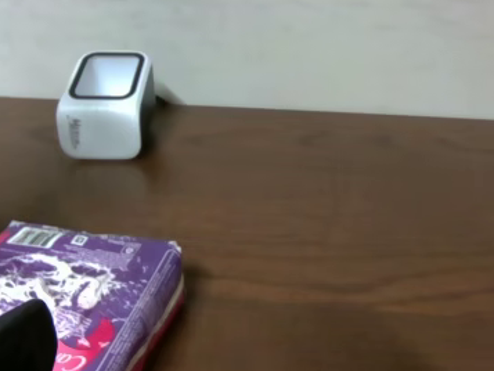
From the end effector fingertips to the scanner it is 41.7 centimeters.
Looking down the gripper's axis, the fingertips are behind the purple packet by 15.0 centimeters.
To grasp the purple packet, the jaws have to slide left.
